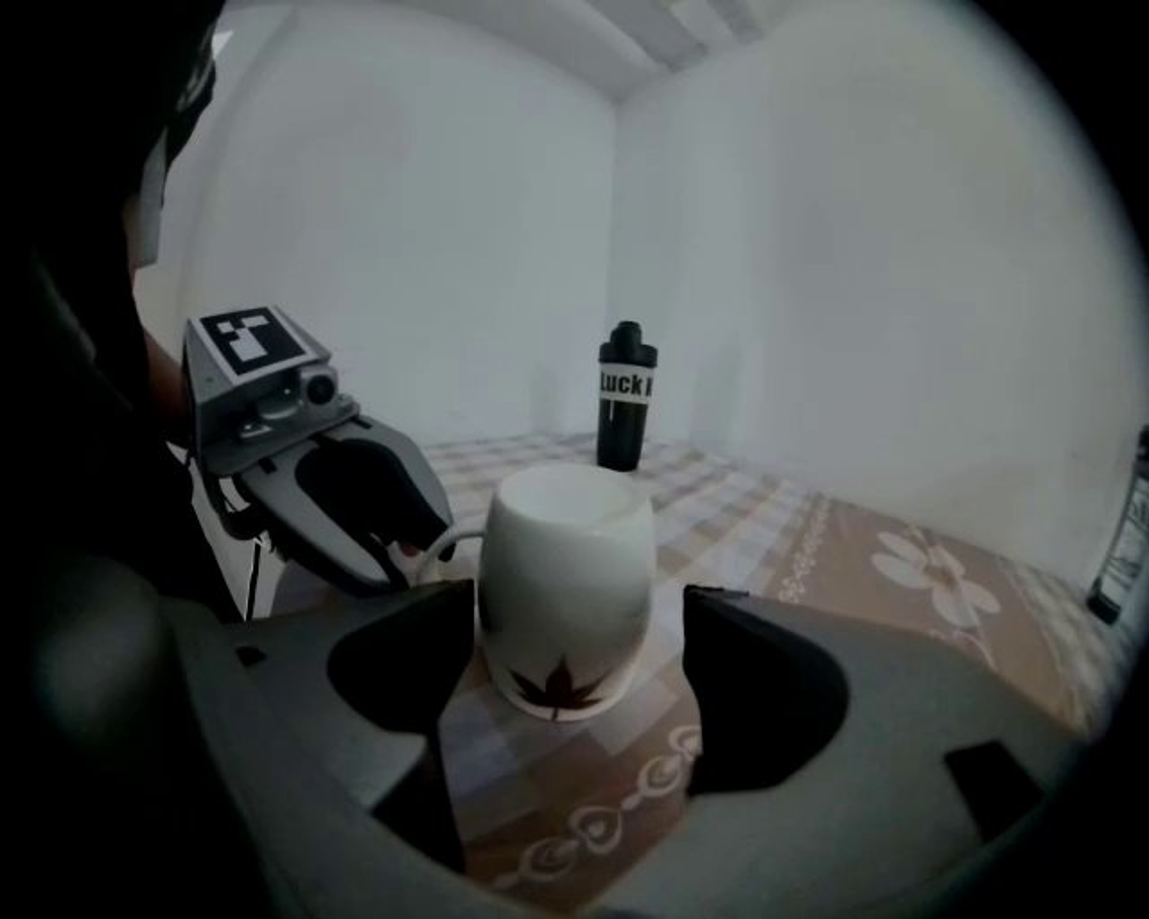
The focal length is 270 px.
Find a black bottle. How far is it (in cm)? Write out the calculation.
Position in the image: (629, 361)
Edges: (601, 396), (651, 397)
Size in the image = √((651 - 601)² + (397 - 396)²) = 50 px
Real size ≈ 7.3 cm
Depth = focal length × real size / size in the image = 270 × 7.3 / 50 = 39.4 cm
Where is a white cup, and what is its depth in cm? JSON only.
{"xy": [568, 533], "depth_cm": 7.9}
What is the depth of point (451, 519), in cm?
13.9
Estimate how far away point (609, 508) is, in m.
0.089
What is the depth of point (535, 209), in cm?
49.6
